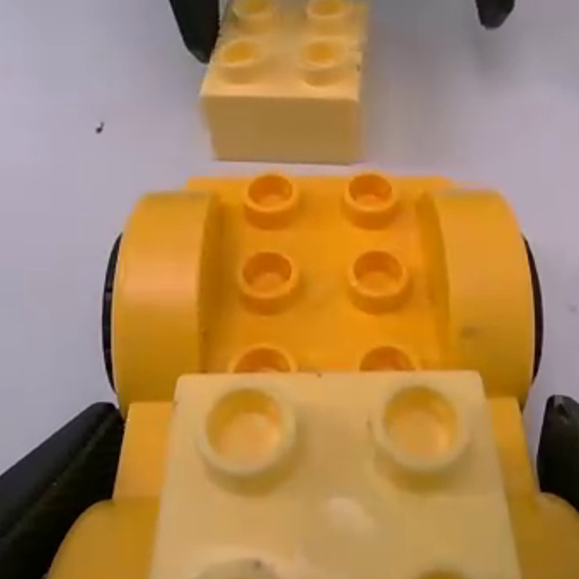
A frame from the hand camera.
How far must the fingertips go to be at the light yellow block at (314, 482)?
=> That's about 0.033 meters.
